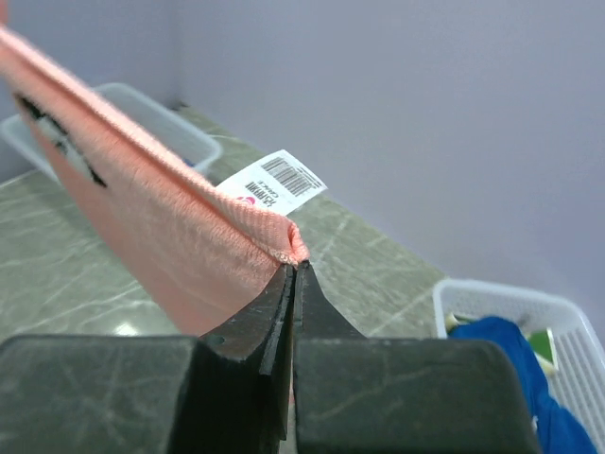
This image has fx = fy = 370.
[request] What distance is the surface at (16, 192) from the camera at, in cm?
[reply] 71.7cm.
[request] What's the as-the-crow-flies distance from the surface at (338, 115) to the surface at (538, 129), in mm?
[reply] 340mm.
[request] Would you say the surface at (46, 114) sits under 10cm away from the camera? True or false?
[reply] False.
